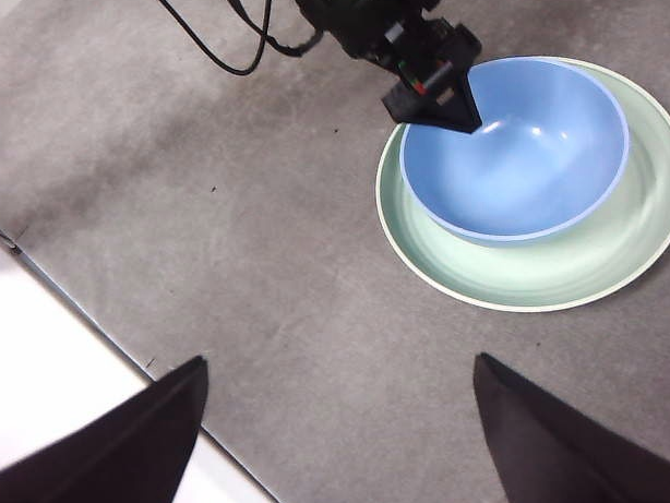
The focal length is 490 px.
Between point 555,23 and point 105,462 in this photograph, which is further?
point 555,23

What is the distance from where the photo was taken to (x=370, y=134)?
0.419 metres

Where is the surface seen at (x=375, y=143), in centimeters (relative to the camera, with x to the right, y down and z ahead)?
(3.4, -9.1, 41.4)

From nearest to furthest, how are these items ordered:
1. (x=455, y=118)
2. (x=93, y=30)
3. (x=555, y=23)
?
(x=455, y=118)
(x=555, y=23)
(x=93, y=30)

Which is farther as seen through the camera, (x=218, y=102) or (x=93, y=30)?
(x=93, y=30)

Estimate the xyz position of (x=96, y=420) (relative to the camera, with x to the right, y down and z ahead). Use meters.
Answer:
(-0.043, 0.031, 0.090)

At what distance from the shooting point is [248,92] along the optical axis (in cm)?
48.2

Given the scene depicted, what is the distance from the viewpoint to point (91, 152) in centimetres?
51.3

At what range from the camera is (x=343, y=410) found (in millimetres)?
332

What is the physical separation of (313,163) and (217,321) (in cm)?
15.5

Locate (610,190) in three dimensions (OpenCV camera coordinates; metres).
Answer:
(0.162, -0.036, 0.289)

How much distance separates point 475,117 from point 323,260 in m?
0.152

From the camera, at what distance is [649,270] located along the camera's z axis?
312 millimetres

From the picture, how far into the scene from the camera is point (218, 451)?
346mm

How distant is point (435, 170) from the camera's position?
36.5 centimetres

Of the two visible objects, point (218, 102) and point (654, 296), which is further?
point (218, 102)

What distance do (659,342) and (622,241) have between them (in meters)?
0.066

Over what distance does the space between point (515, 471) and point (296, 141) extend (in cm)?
37.5

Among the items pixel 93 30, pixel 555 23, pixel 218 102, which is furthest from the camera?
pixel 93 30

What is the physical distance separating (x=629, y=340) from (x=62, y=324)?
1.429ft

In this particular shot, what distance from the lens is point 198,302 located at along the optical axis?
1.317 feet

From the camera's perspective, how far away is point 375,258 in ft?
1.219

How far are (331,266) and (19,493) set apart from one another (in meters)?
0.314
